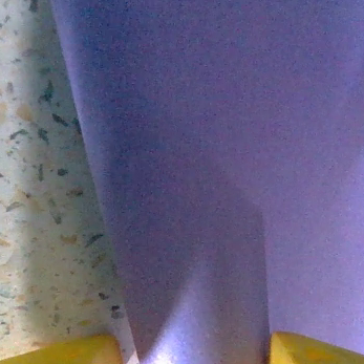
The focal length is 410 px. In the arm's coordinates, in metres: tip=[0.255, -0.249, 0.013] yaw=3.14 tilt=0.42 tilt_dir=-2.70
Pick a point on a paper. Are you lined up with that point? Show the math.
Paper: pixel (266, 141)
Going straight down, the gripper lands at: (188, 353)
Offset right in the image ≈ 0.017 m
Offset up in the image ≈ 0.047 m
Image right, in the arm's axes = (cos(yaw), sin(yaw)) = (cos(3.14), sin(3.14)) = (-1.000, 0.002)
Image up, in the arm's axes = (-sin(yaw), cos(yaw)) = (-0.002, -1.000)
Move = offset right · image right + offset up · image up = 0.017 · (-1.000, 0.002) + 0.047 · (-0.002, -1.000) = (-0.017, -0.047) m
New position = tip + move = (0.255, -0.249) + (-0.017, -0.047) = (0.238, -0.296) m
Distance to move = √((-0.017)² + (-0.047)²) = 0.050 m
Lined up (within 0.02 m)? 0.050 ≥ 0.02, so no
